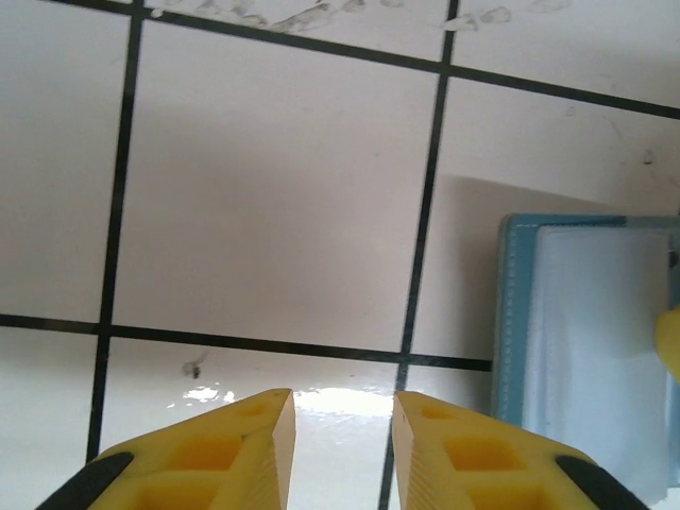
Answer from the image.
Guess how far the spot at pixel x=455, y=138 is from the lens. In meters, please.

Approx. 0.144 m.

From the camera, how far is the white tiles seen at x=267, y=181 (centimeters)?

Approx. 13.7 cm.

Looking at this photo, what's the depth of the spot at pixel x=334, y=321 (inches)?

Approx. 5.6 in.

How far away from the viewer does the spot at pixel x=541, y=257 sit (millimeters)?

Approx. 127 mm.

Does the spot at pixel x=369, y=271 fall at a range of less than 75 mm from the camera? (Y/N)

N.

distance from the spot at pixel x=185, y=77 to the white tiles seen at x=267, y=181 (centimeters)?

Approx. 4.1 cm.

